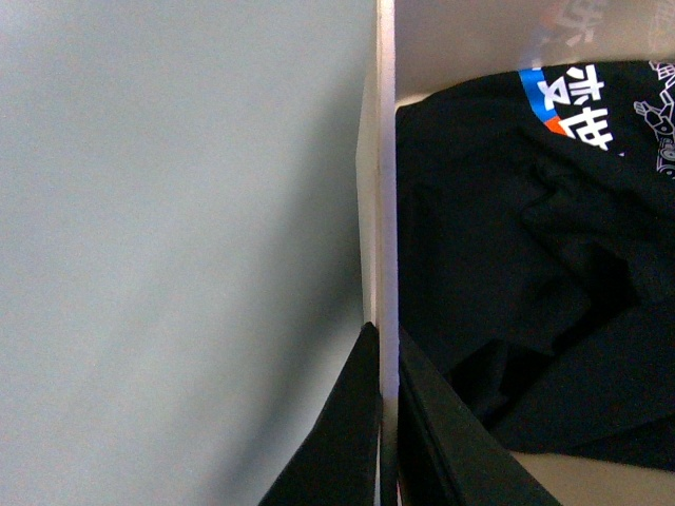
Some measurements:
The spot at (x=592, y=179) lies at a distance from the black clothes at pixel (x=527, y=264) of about 2.7 inches.
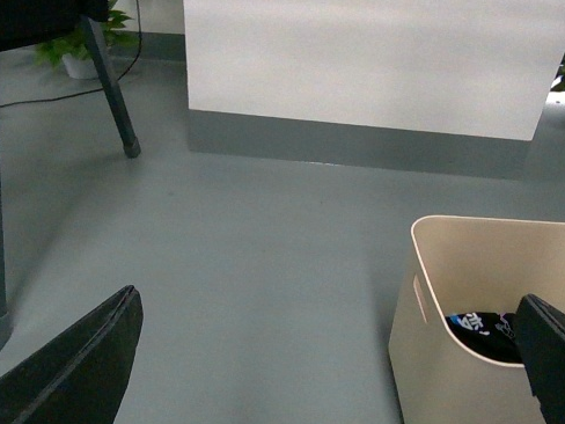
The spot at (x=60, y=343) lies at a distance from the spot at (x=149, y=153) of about 50.2 inches.
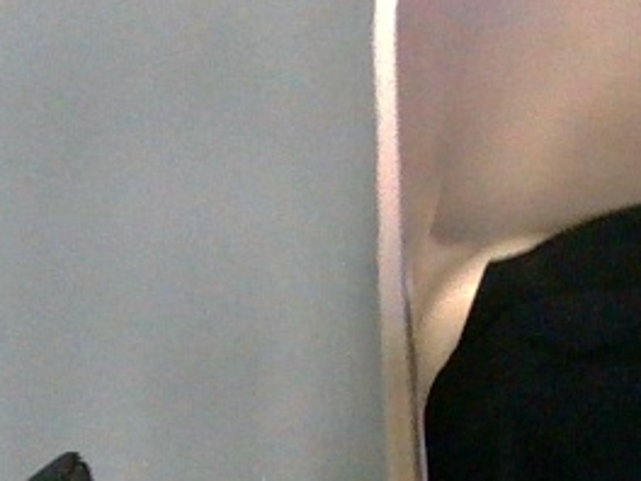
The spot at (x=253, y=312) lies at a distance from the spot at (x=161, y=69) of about 4.5 inches.
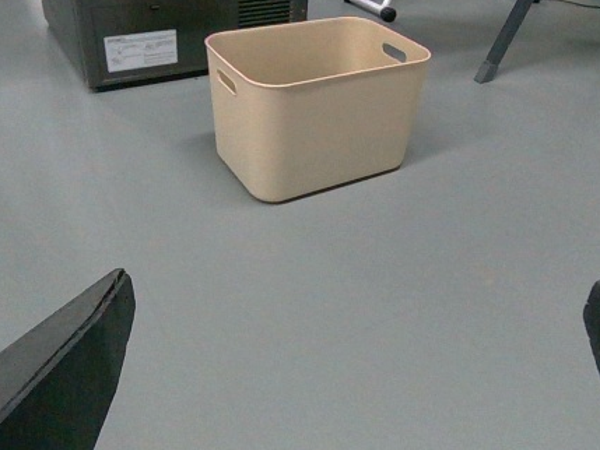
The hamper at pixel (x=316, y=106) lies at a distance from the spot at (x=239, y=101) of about 5.3 inches.
